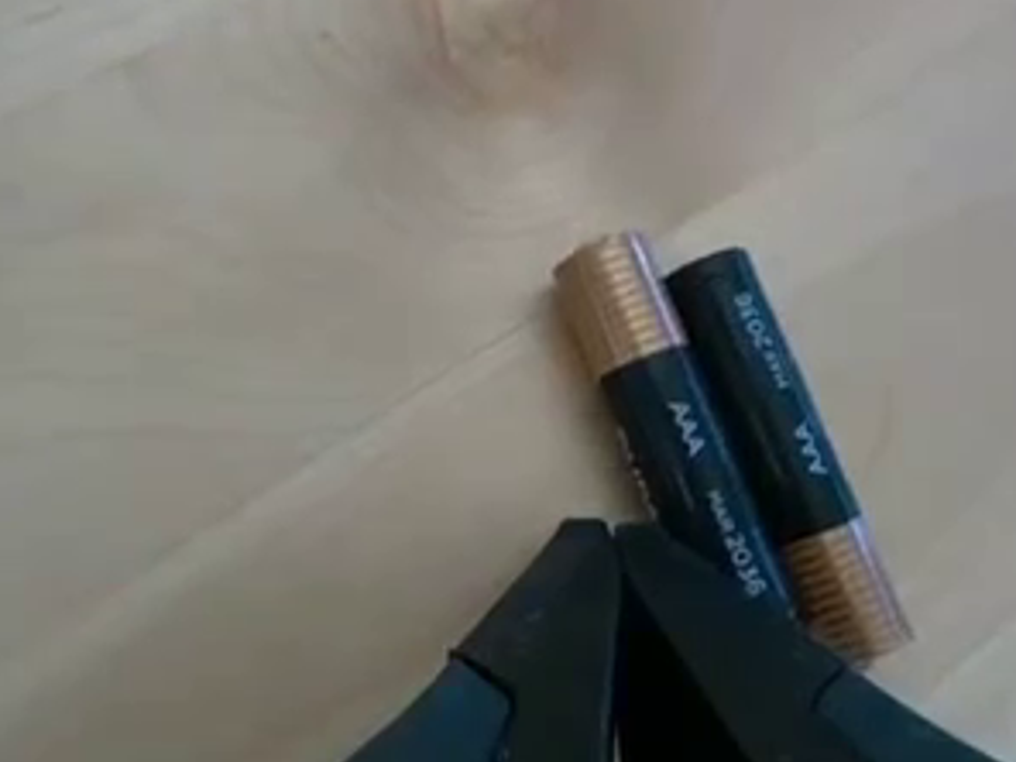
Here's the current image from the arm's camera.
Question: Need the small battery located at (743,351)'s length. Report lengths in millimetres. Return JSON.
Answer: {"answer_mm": 42}

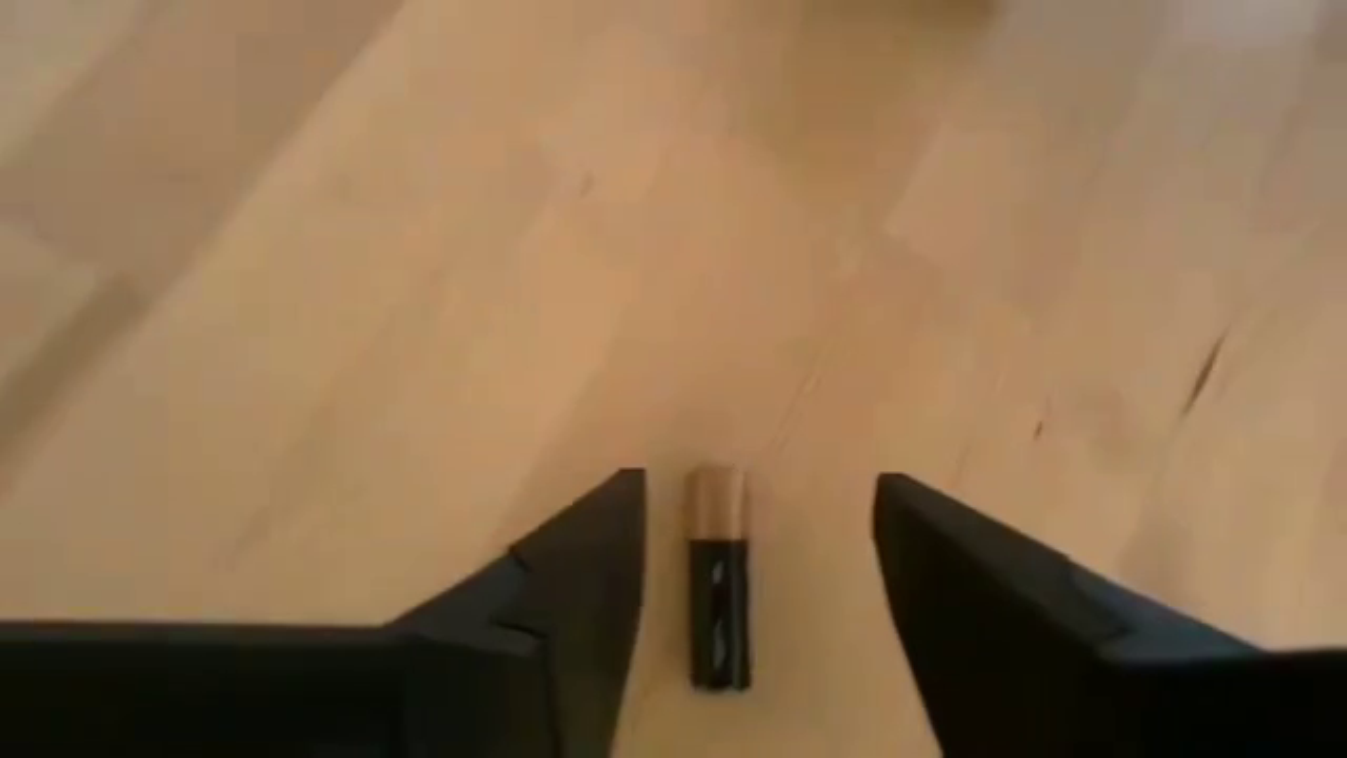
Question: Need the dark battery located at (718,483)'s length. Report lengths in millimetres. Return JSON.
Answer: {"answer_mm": 48}

